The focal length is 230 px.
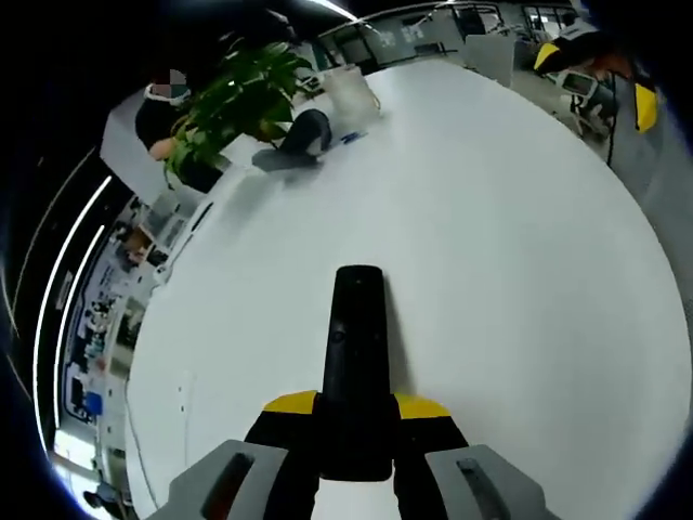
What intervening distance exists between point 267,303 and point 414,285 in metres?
0.157

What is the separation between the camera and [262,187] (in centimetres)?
43.7

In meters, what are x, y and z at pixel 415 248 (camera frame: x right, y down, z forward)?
(0.049, -0.025, 0.190)

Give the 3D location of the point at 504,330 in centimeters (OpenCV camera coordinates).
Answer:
(9.6, 3.4, 12.5)

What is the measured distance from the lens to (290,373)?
180 millimetres

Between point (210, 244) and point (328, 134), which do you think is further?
point (210, 244)

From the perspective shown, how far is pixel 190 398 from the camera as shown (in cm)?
22.3

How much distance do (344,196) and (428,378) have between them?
22.7 centimetres

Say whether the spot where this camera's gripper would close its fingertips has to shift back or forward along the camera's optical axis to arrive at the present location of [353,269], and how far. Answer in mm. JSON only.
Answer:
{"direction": "forward", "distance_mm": 42}

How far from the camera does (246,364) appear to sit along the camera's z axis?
0.207 meters

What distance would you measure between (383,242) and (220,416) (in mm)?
259

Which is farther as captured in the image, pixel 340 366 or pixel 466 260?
pixel 466 260

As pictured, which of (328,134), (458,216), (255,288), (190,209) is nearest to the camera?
(458,216)

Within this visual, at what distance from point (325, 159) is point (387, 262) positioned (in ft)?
0.897

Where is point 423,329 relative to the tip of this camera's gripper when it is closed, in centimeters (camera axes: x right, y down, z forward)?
(4.8, -1.5, 2.8)

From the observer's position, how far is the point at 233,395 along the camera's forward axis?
19.4 cm

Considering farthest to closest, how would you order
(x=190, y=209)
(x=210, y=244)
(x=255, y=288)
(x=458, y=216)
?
1. (x=190, y=209)
2. (x=210, y=244)
3. (x=255, y=288)
4. (x=458, y=216)

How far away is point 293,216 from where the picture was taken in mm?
306

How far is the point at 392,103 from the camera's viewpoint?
414 millimetres

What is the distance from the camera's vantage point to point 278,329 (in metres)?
0.210

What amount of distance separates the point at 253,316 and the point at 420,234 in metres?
0.195

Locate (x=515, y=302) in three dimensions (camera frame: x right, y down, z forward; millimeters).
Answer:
(108, 17, 130)

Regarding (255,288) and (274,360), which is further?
(255,288)

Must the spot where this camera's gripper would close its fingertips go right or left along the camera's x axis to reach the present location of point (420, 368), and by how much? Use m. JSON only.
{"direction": "right", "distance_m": 0.044}

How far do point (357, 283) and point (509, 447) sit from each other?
151 millimetres

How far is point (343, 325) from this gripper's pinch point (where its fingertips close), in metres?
0.026

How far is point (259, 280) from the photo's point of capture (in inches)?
10.48
